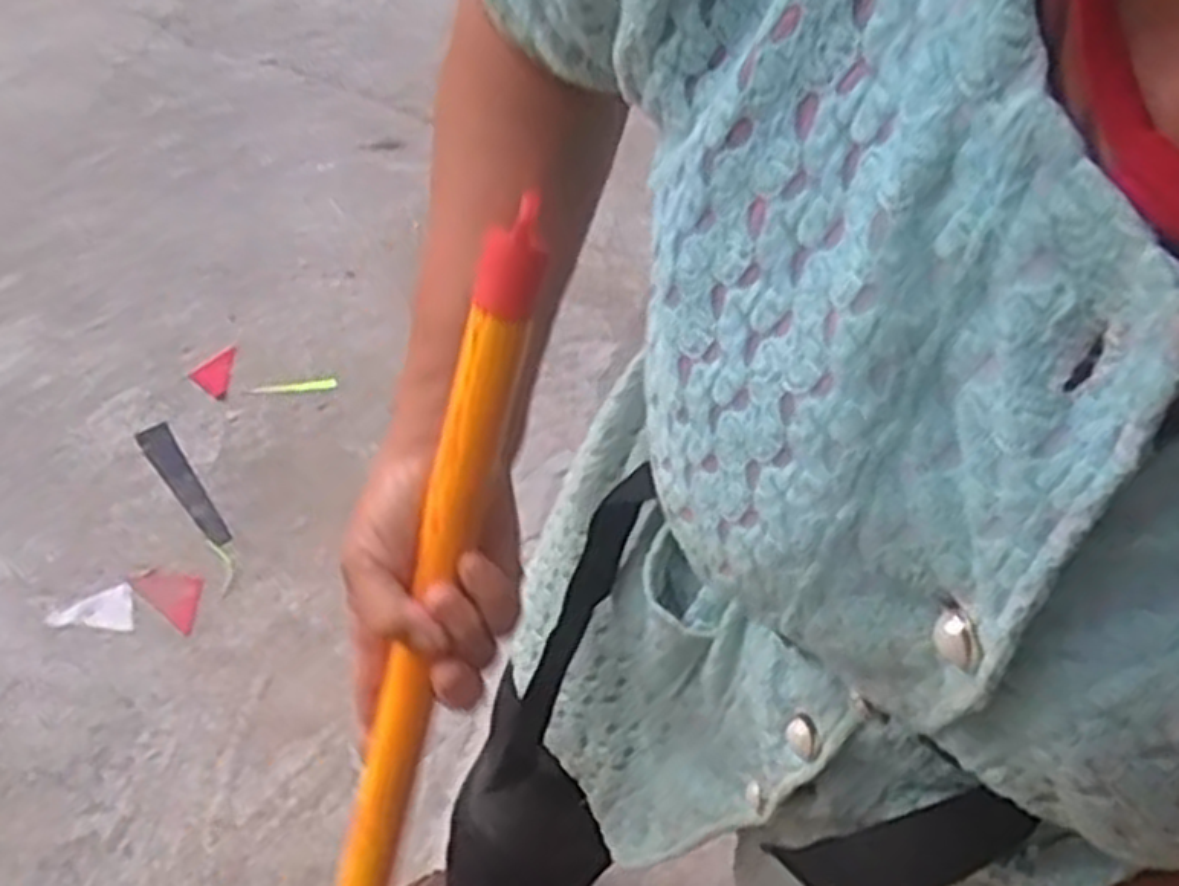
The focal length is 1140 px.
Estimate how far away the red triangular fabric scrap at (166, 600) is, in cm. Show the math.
Endpoints: (130, 577), (191, 632)
Actual span ≈ 9.2 cm
Span in pixels = √((191 - 130)² + (632 - 577)²) = 82 px
Distance = focal length · actual span / span in pixels = 1140 · 9.2 / 82 = 127.9 cm
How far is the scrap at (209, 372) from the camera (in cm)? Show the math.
Endpoints: (235, 346), (200, 388)
Actual span ≈ 7.0 cm
Span in pixels = √((235 - 200)² + (388 - 346)²) = 55 px
Distance = focal length · actual span / span in pixels = 1140 · 7.0 / 55 = 145.1 cm
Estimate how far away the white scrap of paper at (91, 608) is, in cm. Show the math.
Endpoints: (45, 619), (133, 616)
Actual span ≈ 9.7 cm
Span in pixels = √((133 - 45)² + (619 - 616)²) = 88 px
Distance = focal length · actual span / span in pixels = 1140 · 9.7 / 88 = 125.7 cm
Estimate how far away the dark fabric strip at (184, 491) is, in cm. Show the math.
Endpoints: (148, 428), (217, 546)
Actual span ≈ 16.5 cm
Span in pixels = √((217 - 148)² + (546 - 428)²) = 137 px
Distance = focal length · actual span / span in pixels = 1140 · 16.5 / 137 = 137.3 cm
